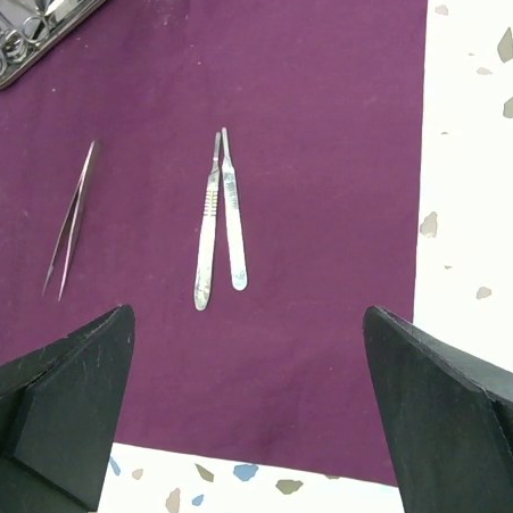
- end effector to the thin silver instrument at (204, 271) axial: 5 in
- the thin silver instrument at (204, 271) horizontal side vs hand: left
